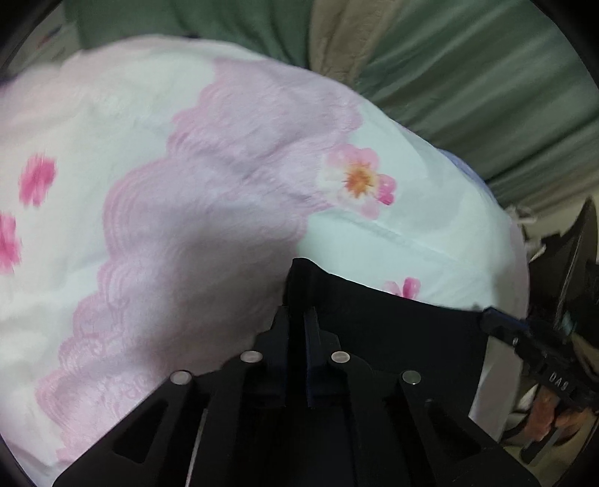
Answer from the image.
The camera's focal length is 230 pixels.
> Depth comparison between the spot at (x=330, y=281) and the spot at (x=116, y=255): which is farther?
the spot at (x=330, y=281)
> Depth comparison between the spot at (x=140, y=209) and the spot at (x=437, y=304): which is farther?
the spot at (x=437, y=304)
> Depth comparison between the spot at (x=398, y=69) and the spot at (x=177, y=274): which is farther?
the spot at (x=398, y=69)
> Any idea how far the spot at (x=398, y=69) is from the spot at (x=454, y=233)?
0.865 m
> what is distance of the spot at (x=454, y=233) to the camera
0.193 m
